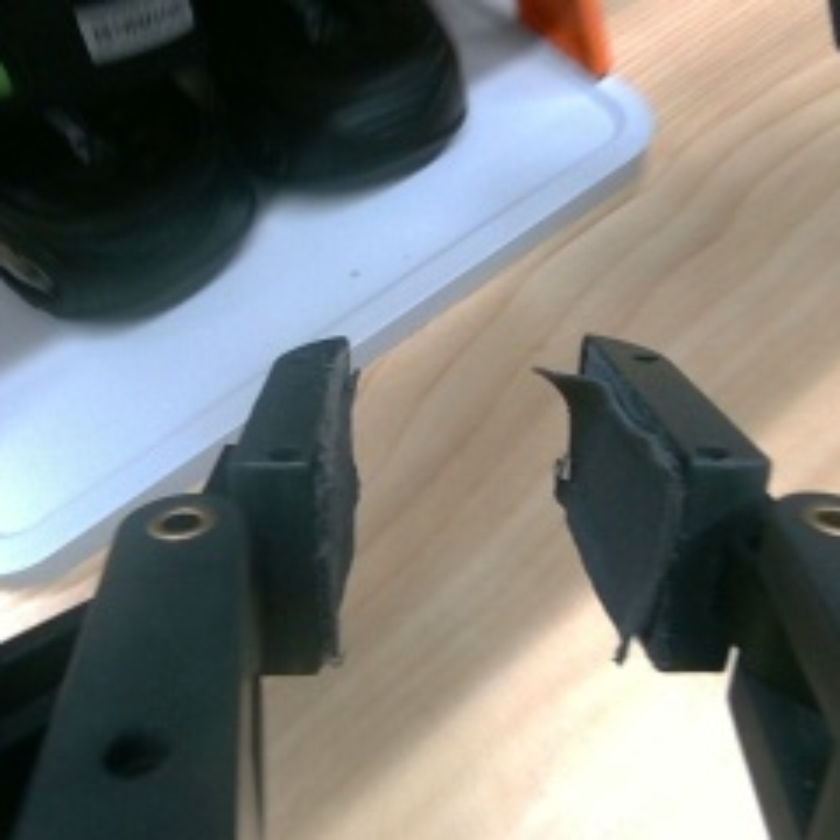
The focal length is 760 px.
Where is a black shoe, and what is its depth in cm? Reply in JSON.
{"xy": [337, 78], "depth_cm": 20.9}
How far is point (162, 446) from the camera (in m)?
0.193
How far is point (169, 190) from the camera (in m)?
0.197
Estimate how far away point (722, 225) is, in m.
0.239
